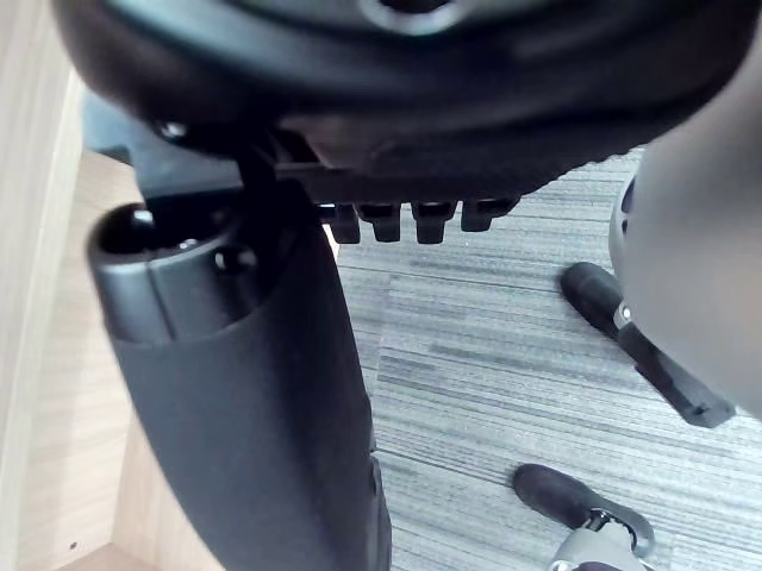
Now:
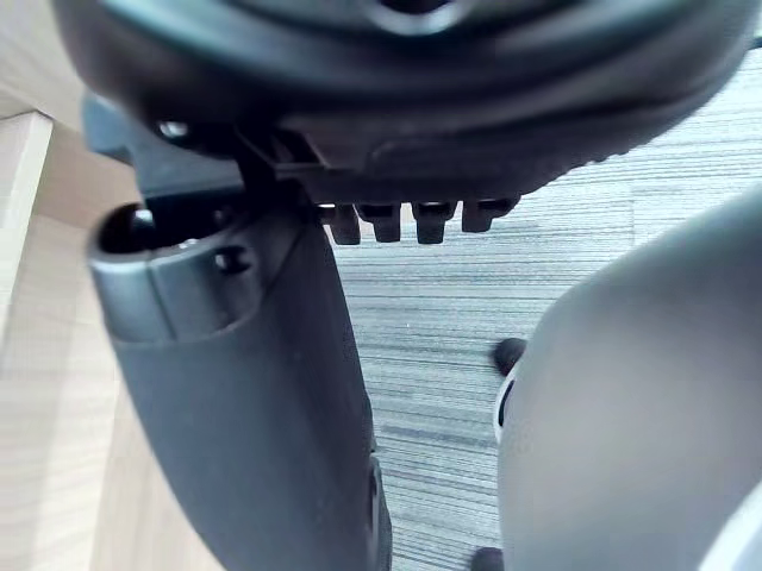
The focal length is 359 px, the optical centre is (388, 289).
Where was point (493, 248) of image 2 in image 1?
hidden
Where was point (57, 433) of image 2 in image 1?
[91, 325]
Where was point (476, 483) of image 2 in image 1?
[526, 405]
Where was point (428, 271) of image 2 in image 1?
hidden
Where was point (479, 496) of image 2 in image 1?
[528, 417]
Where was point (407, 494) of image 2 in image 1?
[452, 411]
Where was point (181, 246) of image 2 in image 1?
on the gripper
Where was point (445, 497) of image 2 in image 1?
[493, 416]
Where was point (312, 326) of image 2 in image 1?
on the gripper
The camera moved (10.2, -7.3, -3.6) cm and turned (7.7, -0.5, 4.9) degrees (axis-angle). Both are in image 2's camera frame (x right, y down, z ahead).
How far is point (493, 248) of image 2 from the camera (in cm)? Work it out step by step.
In image 1: hidden, so can't triangulate
Depth ≈ 64.4 cm
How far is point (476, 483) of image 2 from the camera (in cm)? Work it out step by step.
In image 1: (526, 405)
Lens distortion: small
Corrected for the turn = (526, 405) rotated by (-7.7, 0.5, -4.9) degrees = (549, 448)
Disparity in x = 549 − 476 = 73 px
Pixels from centre = 549 − 388 = 161 px
Depth = (focal length × move right − pixels from centre × move ahead) / disparity = (359 × 10.2 − 161 × (-3.6)) / 73 = (3661.8 − (-579.6)) / 73 = 4241.4 / 73 = 58.1 cm
